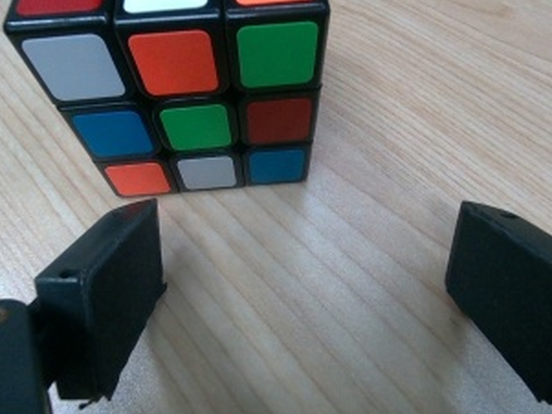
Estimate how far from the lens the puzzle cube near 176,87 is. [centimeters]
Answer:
7.8 cm
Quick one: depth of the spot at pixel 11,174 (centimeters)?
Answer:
11.5 cm
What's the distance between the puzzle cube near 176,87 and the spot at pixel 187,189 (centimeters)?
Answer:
3.9 cm
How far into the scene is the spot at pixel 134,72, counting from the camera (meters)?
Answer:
0.074 m
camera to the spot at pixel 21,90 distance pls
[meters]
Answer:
0.132 m
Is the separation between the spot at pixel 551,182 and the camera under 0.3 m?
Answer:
Yes
